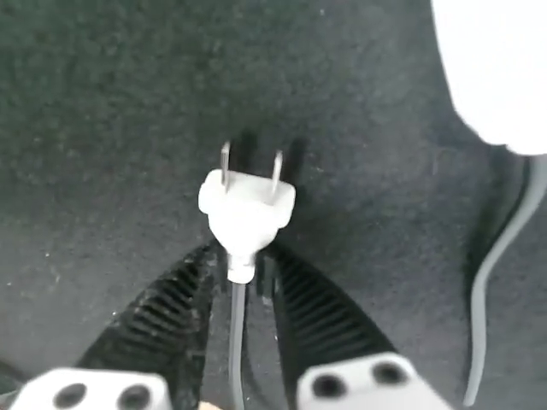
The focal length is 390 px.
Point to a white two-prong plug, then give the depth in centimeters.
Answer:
[245, 206], 10.2 centimeters

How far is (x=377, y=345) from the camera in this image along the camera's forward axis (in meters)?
0.086

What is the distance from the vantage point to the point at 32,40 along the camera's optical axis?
0.089 metres

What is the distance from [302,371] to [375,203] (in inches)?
1.98

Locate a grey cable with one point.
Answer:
[501, 252]

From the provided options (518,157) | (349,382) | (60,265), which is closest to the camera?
(349,382)

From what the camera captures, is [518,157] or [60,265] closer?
[518,157]

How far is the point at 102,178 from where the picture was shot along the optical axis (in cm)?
11.2

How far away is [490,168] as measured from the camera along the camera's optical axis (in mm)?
100

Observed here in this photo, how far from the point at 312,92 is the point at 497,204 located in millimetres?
60

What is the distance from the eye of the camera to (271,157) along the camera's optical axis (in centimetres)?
10.3

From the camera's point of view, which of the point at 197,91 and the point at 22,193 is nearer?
the point at 197,91

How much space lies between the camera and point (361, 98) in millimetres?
92

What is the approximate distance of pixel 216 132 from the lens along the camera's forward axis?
10.0cm

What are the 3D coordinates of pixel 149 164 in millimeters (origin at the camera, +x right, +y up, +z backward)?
(-33, 10, -108)

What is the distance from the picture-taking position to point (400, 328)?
0.465 ft

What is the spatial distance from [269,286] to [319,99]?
5.9 cm

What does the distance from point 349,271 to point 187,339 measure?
59mm

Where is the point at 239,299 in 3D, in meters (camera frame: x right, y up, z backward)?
(-0.010, -0.035, -0.137)
